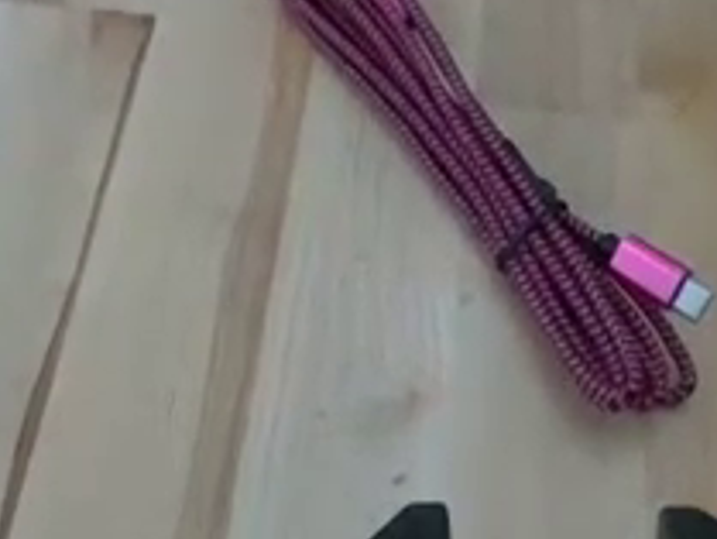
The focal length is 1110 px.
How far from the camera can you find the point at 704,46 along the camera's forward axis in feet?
1.014

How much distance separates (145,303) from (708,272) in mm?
134

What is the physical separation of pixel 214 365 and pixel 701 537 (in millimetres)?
168

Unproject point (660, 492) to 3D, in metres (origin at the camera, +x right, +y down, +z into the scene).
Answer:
(0.065, 0.048, 0.232)

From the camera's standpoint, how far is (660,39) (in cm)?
31.1

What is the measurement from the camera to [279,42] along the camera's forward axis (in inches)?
12.08

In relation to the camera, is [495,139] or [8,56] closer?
[495,139]

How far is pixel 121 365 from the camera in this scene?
0.250 m

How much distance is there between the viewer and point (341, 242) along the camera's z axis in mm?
270

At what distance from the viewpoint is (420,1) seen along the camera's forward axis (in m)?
0.317

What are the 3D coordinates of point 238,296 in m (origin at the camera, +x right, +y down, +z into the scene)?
(-0.027, 0.007, 0.260)

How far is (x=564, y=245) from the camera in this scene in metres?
0.251

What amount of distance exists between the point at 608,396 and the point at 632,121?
3.49 inches

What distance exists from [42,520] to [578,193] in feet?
0.482

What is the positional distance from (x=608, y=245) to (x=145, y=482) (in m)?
0.114

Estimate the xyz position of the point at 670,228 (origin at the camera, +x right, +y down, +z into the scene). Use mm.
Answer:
(78, -10, 273)

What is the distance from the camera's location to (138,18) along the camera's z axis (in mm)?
311

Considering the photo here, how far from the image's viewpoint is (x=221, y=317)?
257mm

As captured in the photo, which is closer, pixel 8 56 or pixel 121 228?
pixel 121 228

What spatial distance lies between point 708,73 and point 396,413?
13.6cm
